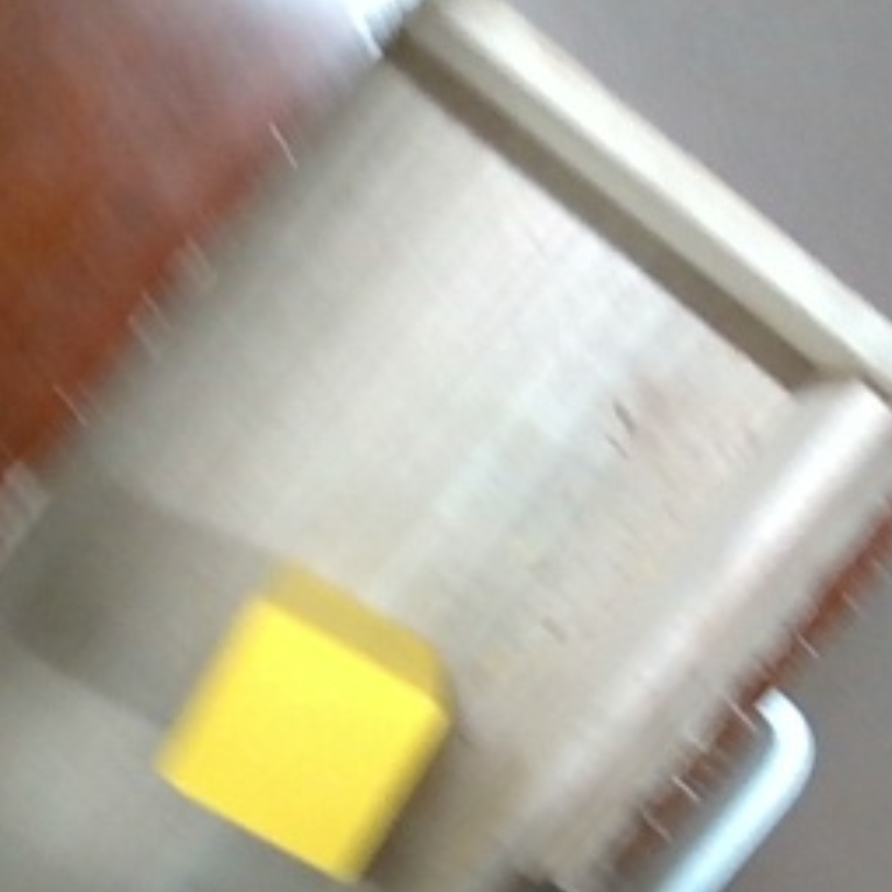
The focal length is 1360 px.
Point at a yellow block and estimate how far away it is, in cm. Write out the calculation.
Pixel: (316, 718)
Edges: (210, 661), (415, 782)
Size in pixels = √((415 − 210)² + (782 − 661)²) = 238 px
Real size ≈ 5.4 cm
Depth = focal length × real size / size in pixels = 1360 × 5.4 / 238 = 30.9 cm
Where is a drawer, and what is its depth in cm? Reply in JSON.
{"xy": [501, 376], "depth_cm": 33.9}
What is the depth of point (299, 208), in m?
0.33
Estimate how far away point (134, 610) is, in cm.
35.0
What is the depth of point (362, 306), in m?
0.34
